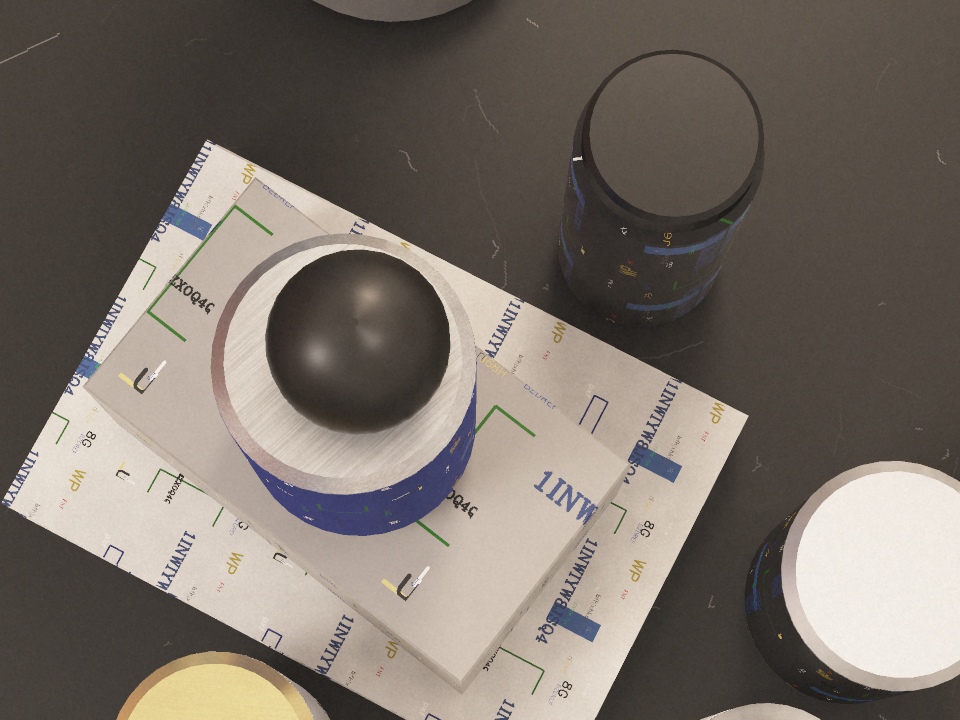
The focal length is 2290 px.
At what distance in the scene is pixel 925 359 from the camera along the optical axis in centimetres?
85.7

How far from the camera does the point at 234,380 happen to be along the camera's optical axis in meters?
0.632

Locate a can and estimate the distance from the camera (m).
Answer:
(862,586), 0.731 m

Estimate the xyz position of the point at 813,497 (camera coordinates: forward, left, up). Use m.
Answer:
(0.739, -0.108, -0.044)

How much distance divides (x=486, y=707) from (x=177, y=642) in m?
0.120

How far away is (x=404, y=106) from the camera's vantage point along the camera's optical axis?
87.5cm

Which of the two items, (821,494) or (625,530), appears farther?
(625,530)

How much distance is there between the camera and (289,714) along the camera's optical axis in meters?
0.711

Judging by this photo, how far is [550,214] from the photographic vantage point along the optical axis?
2.844 feet

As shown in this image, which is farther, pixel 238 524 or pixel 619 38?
pixel 619 38

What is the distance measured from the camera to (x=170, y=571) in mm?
809

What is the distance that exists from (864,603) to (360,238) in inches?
8.30

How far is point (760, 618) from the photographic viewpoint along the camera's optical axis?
0.797 metres

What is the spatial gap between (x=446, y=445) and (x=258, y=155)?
268 millimetres

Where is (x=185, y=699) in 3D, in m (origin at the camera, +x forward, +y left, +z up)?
(0.711, 0.091, -0.105)

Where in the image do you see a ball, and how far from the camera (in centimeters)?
[358, 341], 58.5 centimeters

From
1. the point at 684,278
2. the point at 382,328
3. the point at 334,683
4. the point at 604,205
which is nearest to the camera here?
the point at 382,328

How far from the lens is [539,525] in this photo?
736 millimetres

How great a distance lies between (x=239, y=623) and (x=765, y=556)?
0.185 meters
